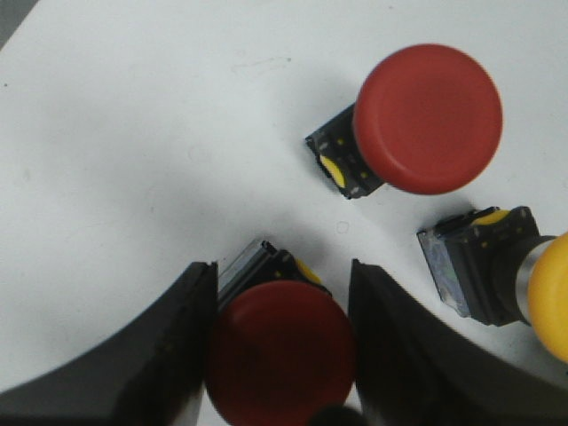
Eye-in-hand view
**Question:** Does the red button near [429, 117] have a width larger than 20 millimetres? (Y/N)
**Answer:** Y

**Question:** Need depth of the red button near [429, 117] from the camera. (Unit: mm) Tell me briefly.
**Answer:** 108 millimetres or so.

